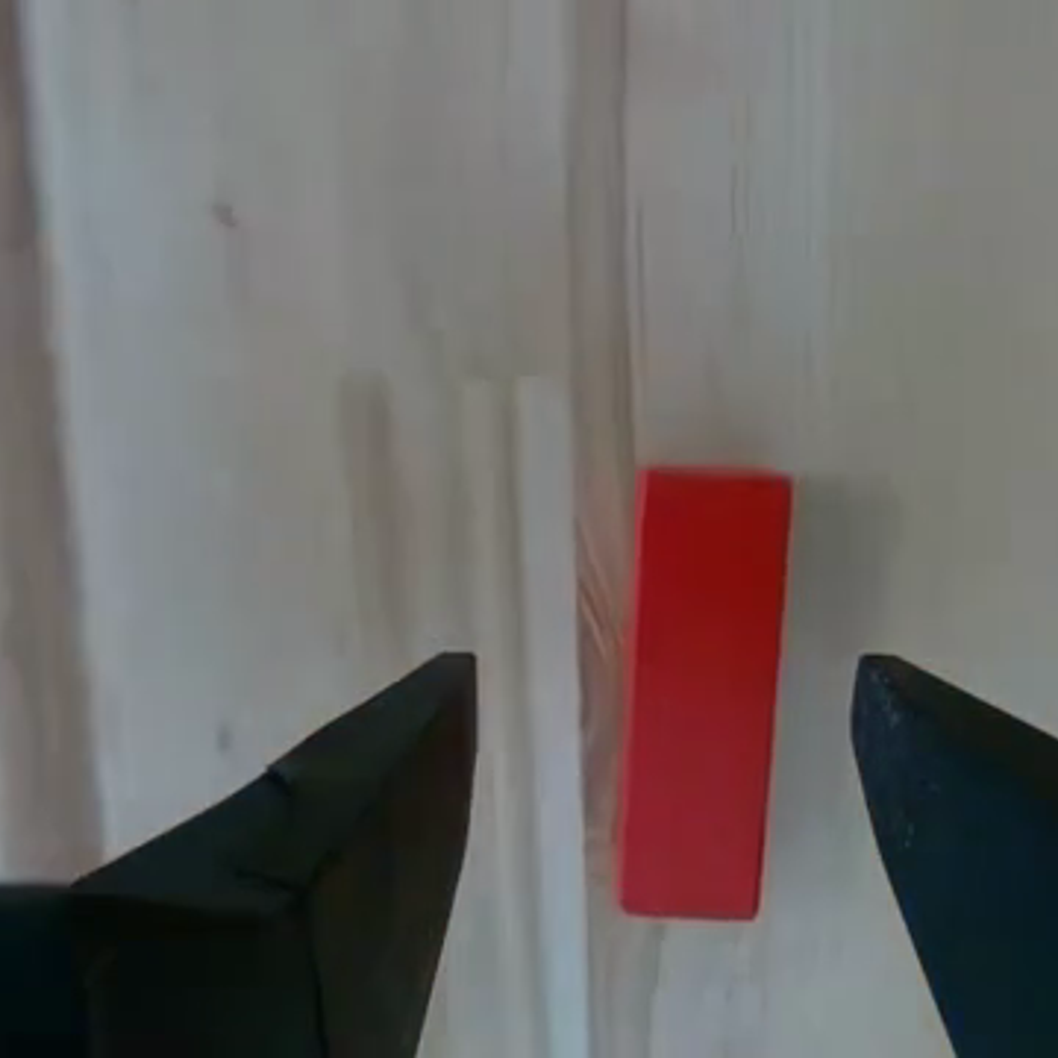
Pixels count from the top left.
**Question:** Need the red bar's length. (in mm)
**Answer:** 69

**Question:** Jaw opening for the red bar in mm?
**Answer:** 22

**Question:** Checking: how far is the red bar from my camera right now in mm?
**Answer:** 141

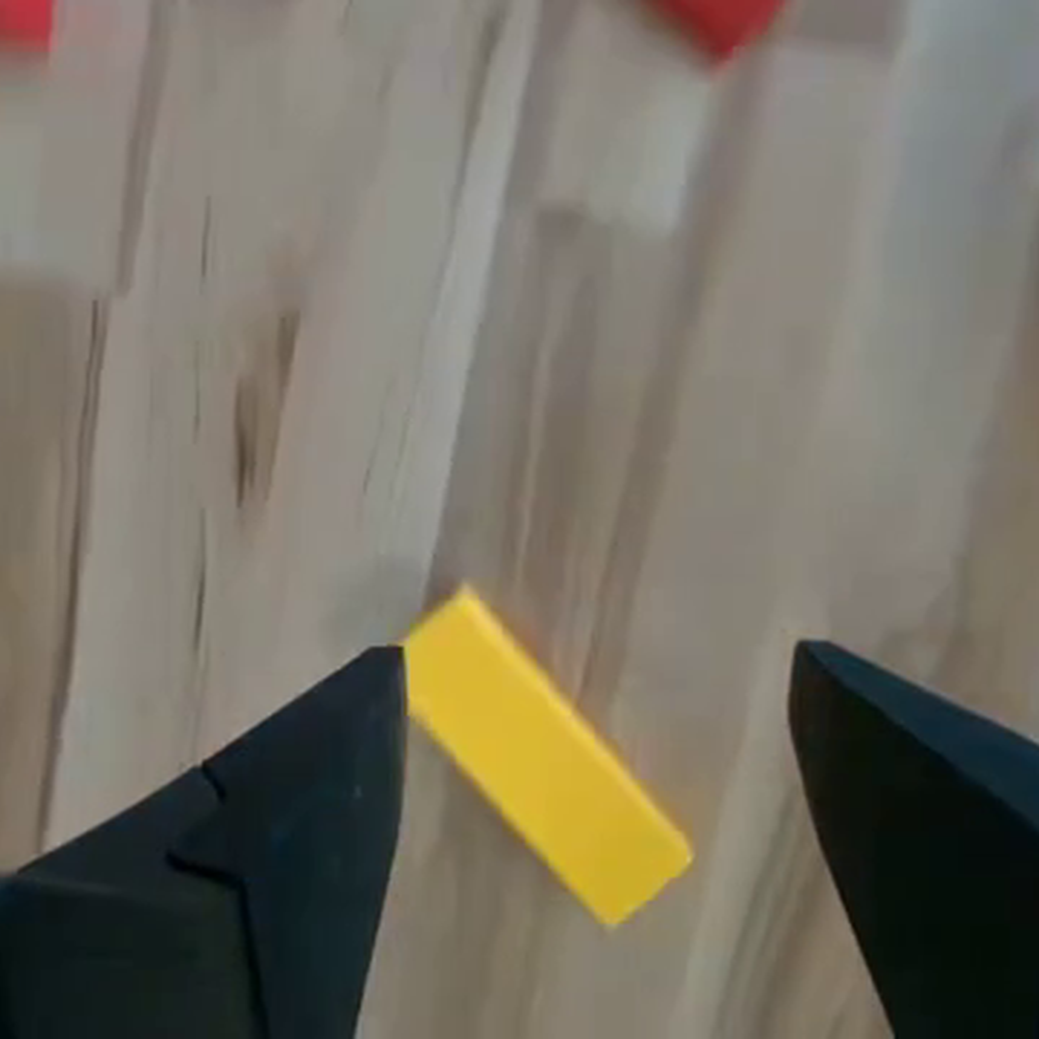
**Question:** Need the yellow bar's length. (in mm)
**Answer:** 92

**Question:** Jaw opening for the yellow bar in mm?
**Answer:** 32

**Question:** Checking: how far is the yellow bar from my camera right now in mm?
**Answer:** 233

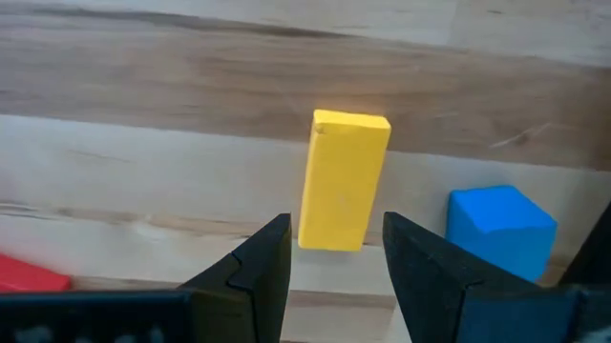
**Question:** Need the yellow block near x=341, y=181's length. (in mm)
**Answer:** 60

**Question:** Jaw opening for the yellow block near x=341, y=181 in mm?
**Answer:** 30

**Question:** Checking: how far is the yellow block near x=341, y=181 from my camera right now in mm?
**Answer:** 124

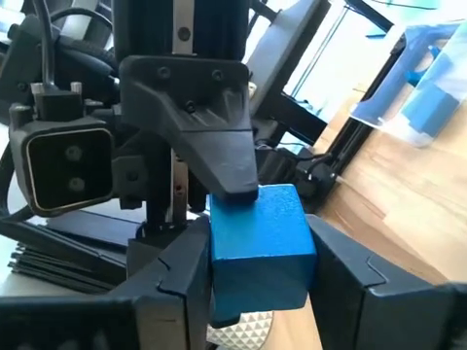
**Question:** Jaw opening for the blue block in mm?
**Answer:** 28

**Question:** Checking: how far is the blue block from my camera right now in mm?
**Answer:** 88

